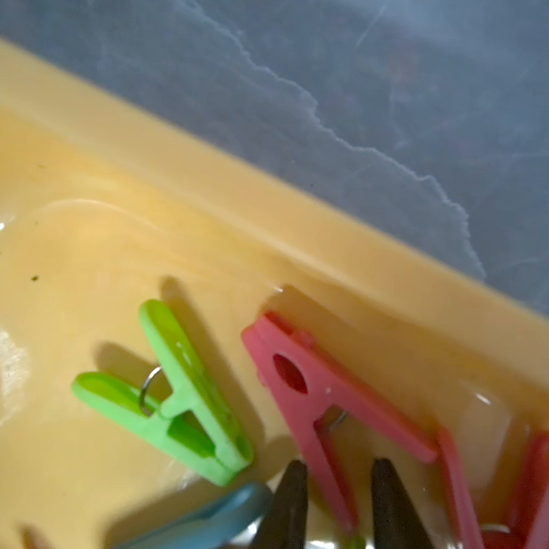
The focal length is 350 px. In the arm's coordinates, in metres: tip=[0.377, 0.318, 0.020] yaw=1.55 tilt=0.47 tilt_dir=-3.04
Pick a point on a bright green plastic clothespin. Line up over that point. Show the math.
Bright green plastic clothespin: at (213, 449)
Where the gripper would land: (330, 479)
Error right in the picture ≈ -0.032 m
Error up in the picture ≈ 0.007 m
Picture right, in the arm's axes = (cos(yaw), sin(yaw)) = (cos(1.55), sin(1.55)) = (0.021, 1.000)
Picture up, in the arm's axes = (-sin(yaw), cos(yaw)) = (-1.000, 0.021)
Move = error right × picture right + error up × picture up = -0.032 × (0.021, 1.000) + 0.007 × (-1.000, 0.021) = (-0.008, -0.032) m
Target = tip + move = (0.377, 0.318) + (-0.008, -0.032) = (0.369, 0.286) m
Distance to move = √((-0.008)² + (-0.032)²) = 0.033 m
Already lined up (within 0.02 m)? 0.033 ≥ 0.02, so no
